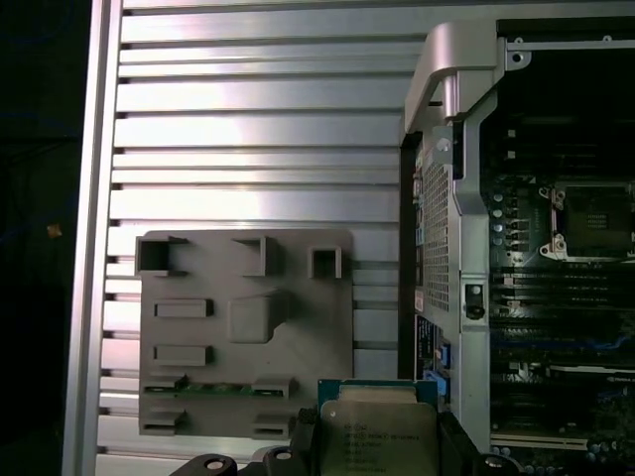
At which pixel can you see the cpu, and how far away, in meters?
[377,436], 0.139 meters

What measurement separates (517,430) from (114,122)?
1.657 feet

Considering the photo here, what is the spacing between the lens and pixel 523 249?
359mm

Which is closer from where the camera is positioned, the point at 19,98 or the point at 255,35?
the point at 255,35

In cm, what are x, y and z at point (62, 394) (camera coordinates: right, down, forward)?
(-83.7, 49.5, 127.9)

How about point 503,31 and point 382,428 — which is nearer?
point 382,428

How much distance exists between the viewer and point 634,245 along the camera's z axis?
349mm

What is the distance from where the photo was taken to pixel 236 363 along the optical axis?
39.1 centimetres

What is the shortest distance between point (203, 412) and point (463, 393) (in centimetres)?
27.3

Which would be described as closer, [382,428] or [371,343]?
[382,428]

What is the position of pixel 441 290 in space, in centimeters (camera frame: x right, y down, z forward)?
(8.4, 3.1, 26.5)

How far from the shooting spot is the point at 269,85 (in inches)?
16.25

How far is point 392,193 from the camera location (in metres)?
0.394

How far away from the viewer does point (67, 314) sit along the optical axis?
125.4 centimetres

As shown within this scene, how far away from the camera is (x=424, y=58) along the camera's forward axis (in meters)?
0.259

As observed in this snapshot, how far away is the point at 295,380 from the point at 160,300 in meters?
0.157

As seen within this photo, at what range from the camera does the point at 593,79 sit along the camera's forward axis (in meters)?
0.264

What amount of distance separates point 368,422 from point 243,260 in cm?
27.6
